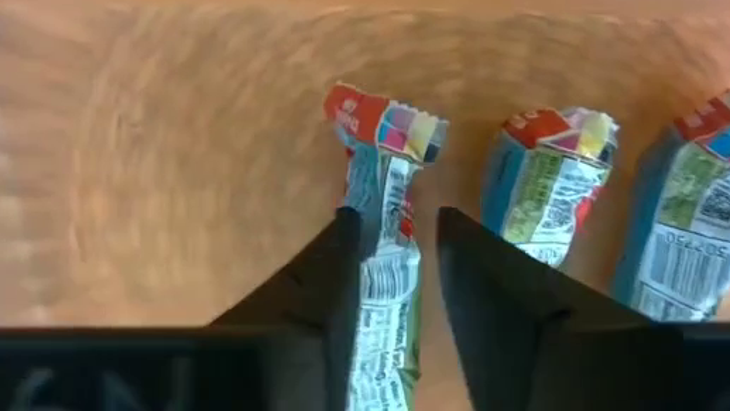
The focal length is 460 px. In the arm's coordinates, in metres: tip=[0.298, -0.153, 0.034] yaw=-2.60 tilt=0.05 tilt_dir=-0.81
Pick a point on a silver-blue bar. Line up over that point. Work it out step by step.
Silver-blue bar: at (384, 205)
Where the gripper would land: (409, 230)
Offset right in the picture ~ -0.006 m
Offset up in the picture ~ 0.007 m
Picture right, in the arm's axes = (cos(yaw), sin(yaw)) = (cos(-2.60), sin(-2.60)) = (-0.857, -0.516)
Picture up, in the arm's axes = (-sin(yaw), cos(yaw)) = (0.516, -0.857)
Move = offset right * picture right + offset up * picture up = -0.006 * (-0.857, -0.516) + 0.007 * (0.516, -0.857) = (0.009, -0.003) m
New position = tip + move = (0.298, -0.153) + (0.009, -0.003) = (0.307, -0.156) m
Length of the move = sqrt(0.009**2 + (-0.003)**2) = 0.009 m
Already lined up (within 0.02 m)? 0.009 < 0.02, so yes
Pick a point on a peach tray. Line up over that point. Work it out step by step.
Peach tray: at (129, 157)
Where the gripper would land: (409, 230)
Offset right in the picture ~ -0.084 m
Offset up in the picture ~ 0.006 m
Picture right, in the arm's axes = (cos(yaw), sin(yaw)) = (cos(-2.60), sin(-2.60)) = (-0.857, -0.516)
Picture up, in the arm's axes = (-sin(yaw), cos(yaw)) = (0.516, -0.857)
Move = offset right * picture right + offset up * picture up = -0.084 * (-0.857, -0.516) + 0.006 * (0.516, -0.857) = (0.075, 0.038) m
New position = tip + move = (0.298, -0.153) + (0.075, 0.038) = (0.373, -0.115) m
Length of the move = sqrt(0.075**2 + 0.038**2) = 0.084 m
Already lined up (within 0.02 m)? 0.084 >= 0.02, so no
